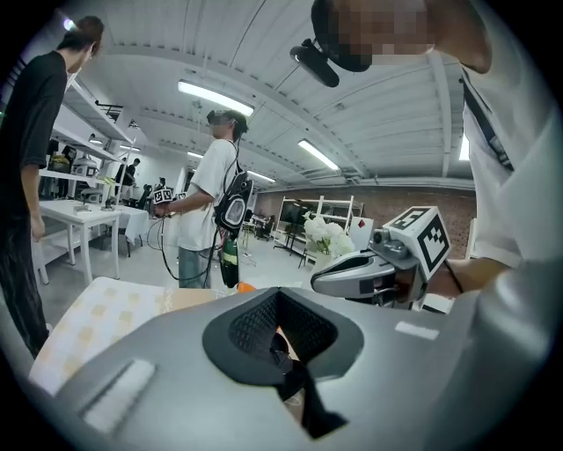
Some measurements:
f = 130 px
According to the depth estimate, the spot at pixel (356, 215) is 11 feet from the camera.
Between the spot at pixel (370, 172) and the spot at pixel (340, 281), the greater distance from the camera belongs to the spot at pixel (370, 172).
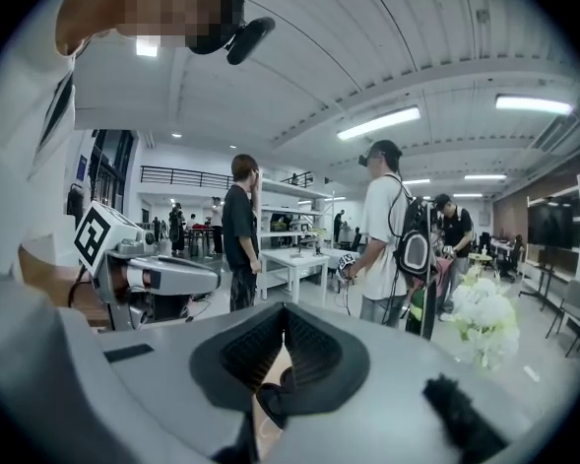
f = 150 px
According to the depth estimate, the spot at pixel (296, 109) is 6 feet from the camera.
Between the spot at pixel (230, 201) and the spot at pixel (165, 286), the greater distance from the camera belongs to the spot at pixel (230, 201).
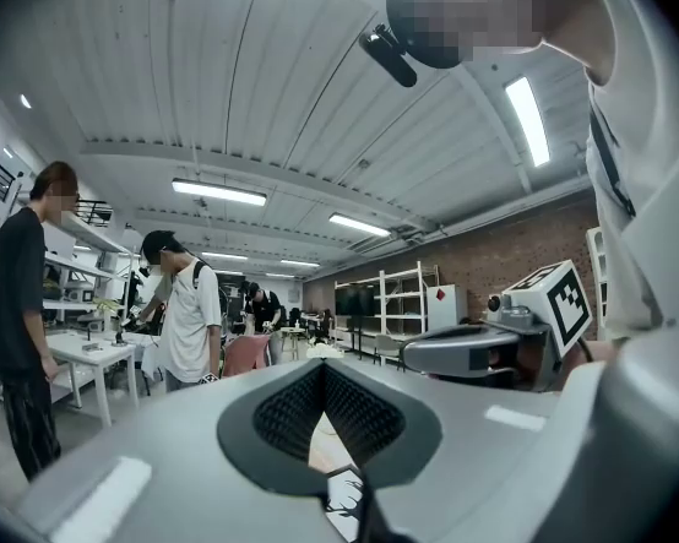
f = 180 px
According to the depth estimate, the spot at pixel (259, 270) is 18 feet from the camera.
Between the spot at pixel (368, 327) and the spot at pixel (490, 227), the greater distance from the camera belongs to the spot at pixel (368, 327).
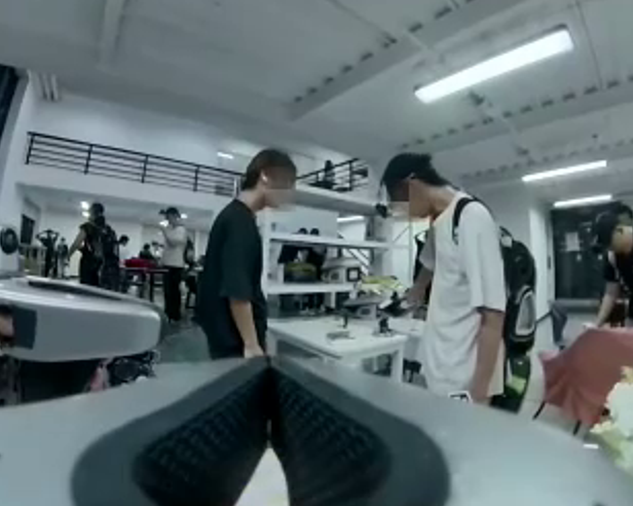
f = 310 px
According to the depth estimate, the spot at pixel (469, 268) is 3 feet from the camera.
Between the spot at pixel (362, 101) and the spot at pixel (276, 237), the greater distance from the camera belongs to the spot at pixel (362, 101).
